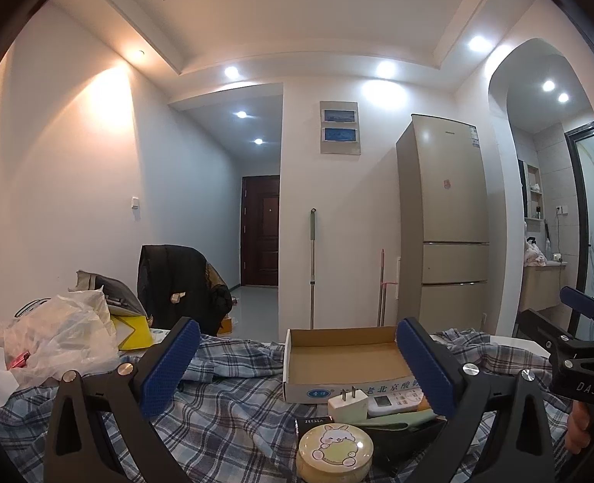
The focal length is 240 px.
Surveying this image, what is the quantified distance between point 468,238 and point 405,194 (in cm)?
55.1

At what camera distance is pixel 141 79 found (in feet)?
4.703

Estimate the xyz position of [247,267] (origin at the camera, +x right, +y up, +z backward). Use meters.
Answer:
(-0.960, -0.499, -4.495)

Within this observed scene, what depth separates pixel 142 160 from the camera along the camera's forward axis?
1.743 meters

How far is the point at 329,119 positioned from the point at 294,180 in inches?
24.05

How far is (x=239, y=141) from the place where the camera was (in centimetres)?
341.6

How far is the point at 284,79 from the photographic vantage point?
1808 mm

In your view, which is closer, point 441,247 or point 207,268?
point 441,247

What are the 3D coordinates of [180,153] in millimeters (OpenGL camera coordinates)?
(-1345, 1022, -2357)

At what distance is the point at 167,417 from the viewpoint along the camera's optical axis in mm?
206

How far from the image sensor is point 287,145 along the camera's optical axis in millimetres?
1810

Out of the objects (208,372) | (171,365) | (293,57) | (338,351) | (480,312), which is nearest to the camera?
(171,365)

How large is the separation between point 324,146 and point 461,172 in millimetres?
1054

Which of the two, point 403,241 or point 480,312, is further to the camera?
point 403,241

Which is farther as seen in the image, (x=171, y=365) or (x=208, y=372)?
(x=208, y=372)

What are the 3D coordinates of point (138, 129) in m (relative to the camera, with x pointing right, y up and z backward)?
(-1.421, 1.017, -1.597)

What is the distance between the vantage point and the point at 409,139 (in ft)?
4.362

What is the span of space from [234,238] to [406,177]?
11.086ft

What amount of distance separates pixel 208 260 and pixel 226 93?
2.229m

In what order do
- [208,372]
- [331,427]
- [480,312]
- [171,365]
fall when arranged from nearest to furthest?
[171,365]
[331,427]
[208,372]
[480,312]

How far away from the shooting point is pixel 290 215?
5.916 feet

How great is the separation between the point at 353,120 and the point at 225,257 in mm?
2956

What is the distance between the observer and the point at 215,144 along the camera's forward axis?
3252mm
